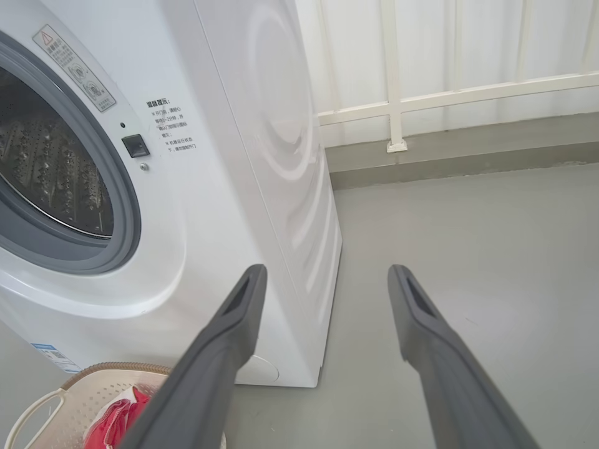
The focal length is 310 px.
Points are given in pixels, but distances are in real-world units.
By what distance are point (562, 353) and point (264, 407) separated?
53.1cm

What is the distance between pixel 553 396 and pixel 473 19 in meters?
1.074

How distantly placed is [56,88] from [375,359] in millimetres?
594

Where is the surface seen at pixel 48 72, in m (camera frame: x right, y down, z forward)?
(-0.235, -0.142, 0.302)

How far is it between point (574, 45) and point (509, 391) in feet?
3.697

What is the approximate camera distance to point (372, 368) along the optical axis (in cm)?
54.4

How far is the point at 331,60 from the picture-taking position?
3.652 feet

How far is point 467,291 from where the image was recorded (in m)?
0.637

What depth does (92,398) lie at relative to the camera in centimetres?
52.8

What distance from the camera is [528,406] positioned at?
42.2 cm

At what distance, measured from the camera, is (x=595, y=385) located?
1.374ft

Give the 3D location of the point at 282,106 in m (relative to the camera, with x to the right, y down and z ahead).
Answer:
(-0.025, -0.171, 0.464)

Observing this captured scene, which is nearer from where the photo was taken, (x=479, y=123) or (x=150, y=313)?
(x=150, y=313)

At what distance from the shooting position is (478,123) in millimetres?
1159

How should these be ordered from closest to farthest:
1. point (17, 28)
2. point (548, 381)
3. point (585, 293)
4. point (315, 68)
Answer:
1. point (17, 28)
2. point (548, 381)
3. point (585, 293)
4. point (315, 68)

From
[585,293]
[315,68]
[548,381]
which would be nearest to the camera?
[548,381]

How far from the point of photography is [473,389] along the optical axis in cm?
6.1

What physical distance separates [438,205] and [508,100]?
1.758 ft

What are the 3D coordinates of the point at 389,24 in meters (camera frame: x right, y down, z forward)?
(0.282, -0.628, 0.983)

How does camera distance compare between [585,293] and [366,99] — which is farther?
[366,99]

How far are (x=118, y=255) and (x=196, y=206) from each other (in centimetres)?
18.2

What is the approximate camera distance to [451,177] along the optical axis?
1056 millimetres

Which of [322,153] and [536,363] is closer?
[536,363]
